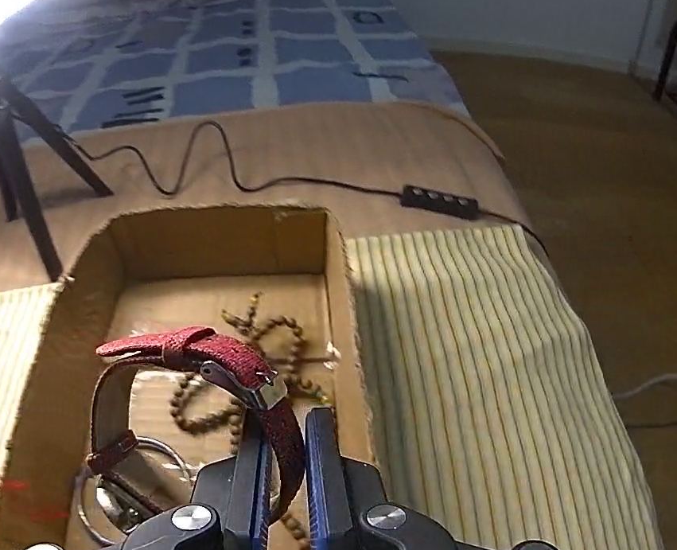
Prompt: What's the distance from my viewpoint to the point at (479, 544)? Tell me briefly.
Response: I'd say 9.1 inches.

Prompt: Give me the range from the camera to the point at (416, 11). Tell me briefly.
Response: It's 58.0 inches away.

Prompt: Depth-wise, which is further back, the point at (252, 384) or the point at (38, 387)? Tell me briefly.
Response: It would be the point at (38, 387).

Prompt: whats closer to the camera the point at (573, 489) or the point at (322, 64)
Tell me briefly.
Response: Closer: the point at (573, 489)

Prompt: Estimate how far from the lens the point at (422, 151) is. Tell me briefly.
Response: The depth is 19.5 inches.

